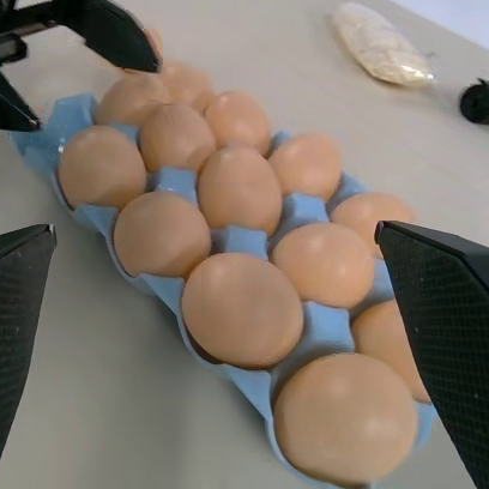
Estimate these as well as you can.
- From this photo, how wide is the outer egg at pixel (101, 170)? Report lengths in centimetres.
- Roughly 3.9 centimetres.
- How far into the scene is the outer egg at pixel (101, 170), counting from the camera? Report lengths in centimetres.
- Its depth is about 21.5 centimetres.
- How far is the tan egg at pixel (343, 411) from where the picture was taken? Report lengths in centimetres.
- It's 15.9 centimetres away.
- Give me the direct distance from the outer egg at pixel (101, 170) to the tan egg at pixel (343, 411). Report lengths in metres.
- The distance is about 0.137 metres.
